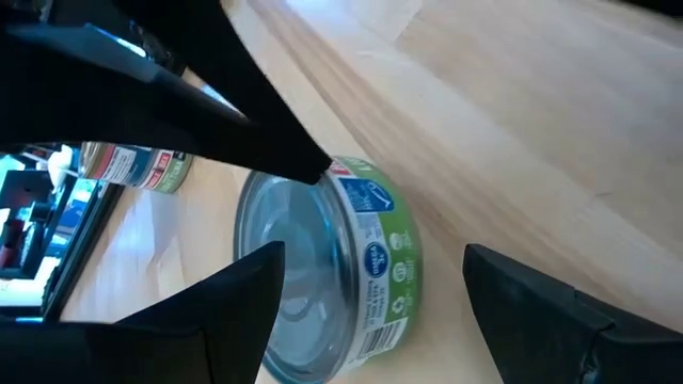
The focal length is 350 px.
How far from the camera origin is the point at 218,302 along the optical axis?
0.065 m

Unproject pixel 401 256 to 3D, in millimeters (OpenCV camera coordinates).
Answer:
(18, 20, 111)

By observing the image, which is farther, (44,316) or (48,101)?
(44,316)

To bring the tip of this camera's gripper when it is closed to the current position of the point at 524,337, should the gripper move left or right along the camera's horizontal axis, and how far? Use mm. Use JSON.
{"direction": "right", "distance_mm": 30}

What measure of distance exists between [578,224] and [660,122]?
0.034m

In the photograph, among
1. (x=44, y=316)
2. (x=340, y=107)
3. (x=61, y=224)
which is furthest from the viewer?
(x=61, y=224)

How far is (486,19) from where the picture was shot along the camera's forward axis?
0.458ft

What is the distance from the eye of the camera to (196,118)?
3.23 inches

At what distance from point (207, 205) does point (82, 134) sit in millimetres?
219

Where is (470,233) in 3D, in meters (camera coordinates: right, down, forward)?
(0.045, 0.014, 0.123)

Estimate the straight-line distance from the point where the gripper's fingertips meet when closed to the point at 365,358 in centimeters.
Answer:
3.5

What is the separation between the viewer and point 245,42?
0.303m

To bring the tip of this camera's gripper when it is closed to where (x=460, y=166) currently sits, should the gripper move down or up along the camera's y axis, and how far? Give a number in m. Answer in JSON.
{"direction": "up", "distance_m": 0.030}

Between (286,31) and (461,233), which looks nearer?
(461,233)

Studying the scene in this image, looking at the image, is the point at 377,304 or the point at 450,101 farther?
the point at 450,101

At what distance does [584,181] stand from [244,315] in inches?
4.01

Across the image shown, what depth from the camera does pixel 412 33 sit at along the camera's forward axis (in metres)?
0.166

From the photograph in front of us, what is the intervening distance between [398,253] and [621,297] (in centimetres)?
6.0

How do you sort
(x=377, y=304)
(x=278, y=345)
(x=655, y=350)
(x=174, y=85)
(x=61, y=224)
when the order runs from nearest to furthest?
(x=655, y=350), (x=174, y=85), (x=377, y=304), (x=278, y=345), (x=61, y=224)

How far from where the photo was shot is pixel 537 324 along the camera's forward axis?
7.1cm

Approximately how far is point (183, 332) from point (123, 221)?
0.474m

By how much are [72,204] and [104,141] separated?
2.250 metres

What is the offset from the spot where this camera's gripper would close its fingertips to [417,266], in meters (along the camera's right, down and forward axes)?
(0.015, 0.005, 0.009)

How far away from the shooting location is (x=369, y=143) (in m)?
0.169

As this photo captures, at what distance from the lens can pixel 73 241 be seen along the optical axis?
22.14 inches

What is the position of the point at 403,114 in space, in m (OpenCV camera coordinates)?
(0.027, -0.037, 0.158)

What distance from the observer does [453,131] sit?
5.44 inches
